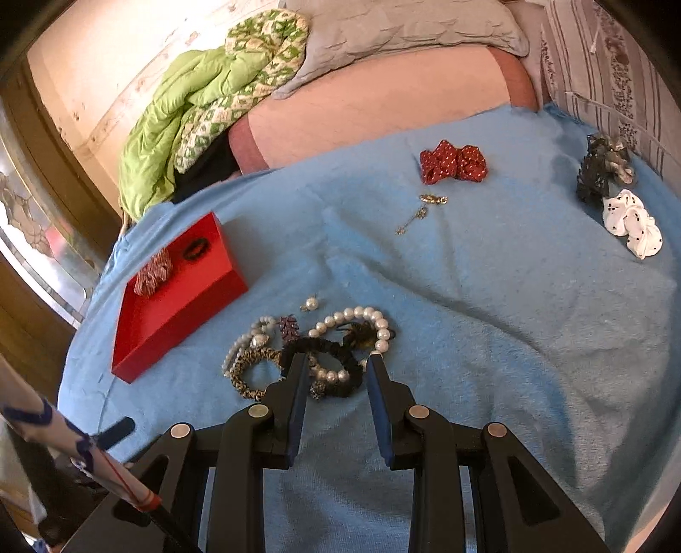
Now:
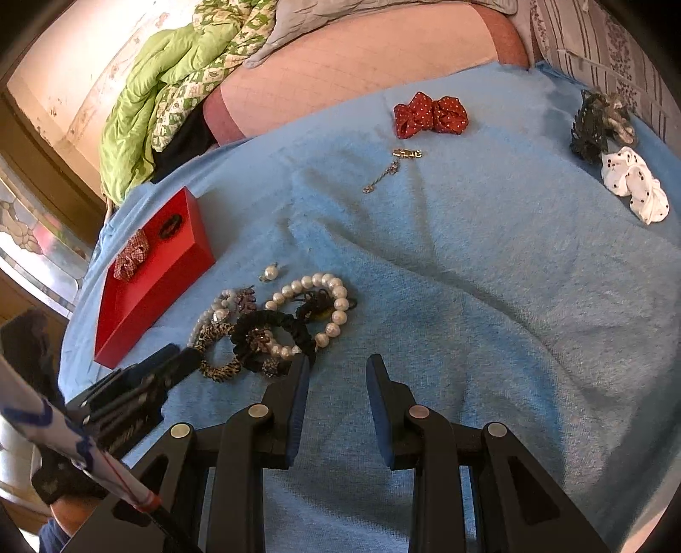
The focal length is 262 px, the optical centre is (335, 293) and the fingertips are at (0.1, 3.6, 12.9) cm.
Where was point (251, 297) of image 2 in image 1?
[293, 324]
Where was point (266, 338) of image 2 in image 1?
[312, 363]
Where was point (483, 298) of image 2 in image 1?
[505, 329]
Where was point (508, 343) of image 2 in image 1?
[525, 366]
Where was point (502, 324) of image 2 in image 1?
[521, 350]
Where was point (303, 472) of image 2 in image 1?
[348, 482]
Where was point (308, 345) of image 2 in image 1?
[355, 370]
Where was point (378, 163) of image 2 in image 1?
[407, 207]
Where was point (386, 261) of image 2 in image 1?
[423, 298]
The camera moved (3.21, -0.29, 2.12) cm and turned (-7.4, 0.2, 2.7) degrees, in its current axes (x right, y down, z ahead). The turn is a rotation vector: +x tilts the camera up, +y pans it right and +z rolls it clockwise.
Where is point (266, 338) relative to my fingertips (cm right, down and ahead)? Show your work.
Match in image 1: (312, 363)
Lens distortion: small
With the camera's turn undone = (312, 363) rotated by (7.4, -0.2, -2.7) degrees = (314, 329)
Parallax in x = 314 - 266 = 48 px
Pixels from centre = 314 - 335 = -21 px
Depth = (focal length · move right - pixels from centre · move ahead) / parallax = (262 · 3.21 - (-21) · 2.12) / 48 = (841.02 - (-44.52)) / 48 = 885.54 / 48 = 18.4 cm
Right of the camera ≈ -5.1 cm
Down from the camera ≈ 3.3 cm
From the fingertips = (right, down, depth) - fingertips = (-5.1, 3.3, 18.4) - (0.1, 3.6, 12.9) = (-5.2, -0.3, 5.5) cm
Would closing now pinch that exact spot? no
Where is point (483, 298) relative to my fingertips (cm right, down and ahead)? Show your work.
Match in image 1: (505, 329)
Lens distortion: too large to triangulate
Depth ≈ 14.1 cm
Right of the camera ≈ 9.0 cm
Down from the camera ≈ 0.3 cm
From the fingertips = (right, down, depth) - fingertips = (9.0, 0.3, 14.1) - (0.1, 3.6, 12.9) = (8.9, -3.3, 1.2) cm
Would closing now pinch that exact spot? no
